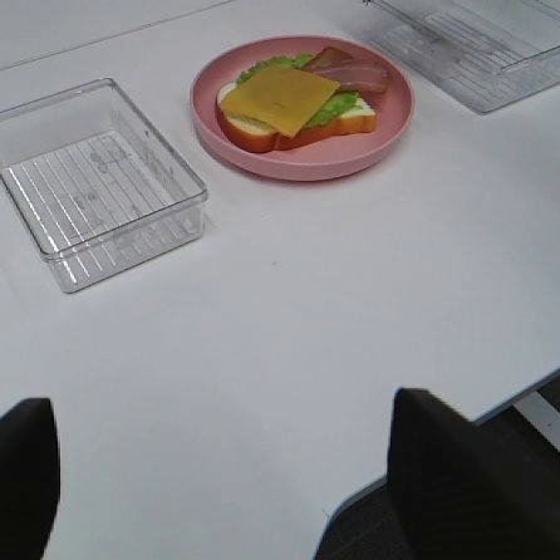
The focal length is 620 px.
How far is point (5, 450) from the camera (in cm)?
9.5
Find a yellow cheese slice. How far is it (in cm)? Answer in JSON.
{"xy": [280, 97], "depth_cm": 57.8}
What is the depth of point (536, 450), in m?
1.14
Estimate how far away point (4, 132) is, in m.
0.55
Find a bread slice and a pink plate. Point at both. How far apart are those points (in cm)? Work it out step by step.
Bread slice: at (255, 137), depth ≈ 55.9 cm
Pink plate: at (339, 156), depth ≈ 56.3 cm
Difference in the image plane ≈ 7.8 cm
Depth difference = 56.3 − 55.9 = 0.4 cm
Distance = √(difference in the image plane² + depth difference²) = √(7.8² + 0.4²) = 7.8 cm
